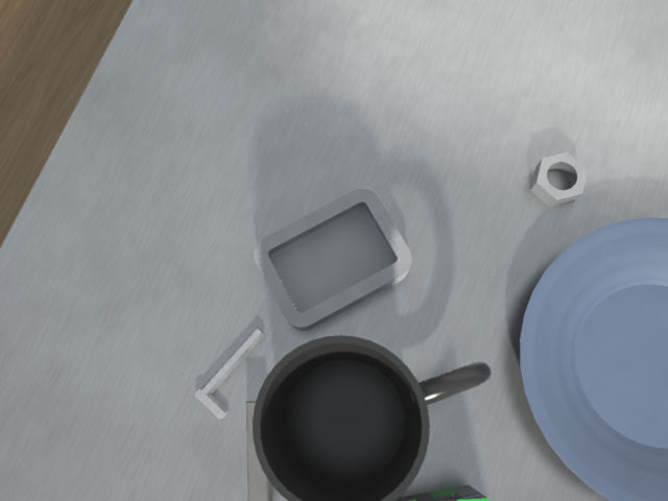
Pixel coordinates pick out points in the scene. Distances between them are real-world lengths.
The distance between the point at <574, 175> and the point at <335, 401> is 18.4 cm.
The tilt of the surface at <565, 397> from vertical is 64 deg.
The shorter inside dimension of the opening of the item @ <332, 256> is 3.9 cm.
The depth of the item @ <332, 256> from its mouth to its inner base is 0.9 cm.
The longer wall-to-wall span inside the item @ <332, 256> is 6.1 cm.
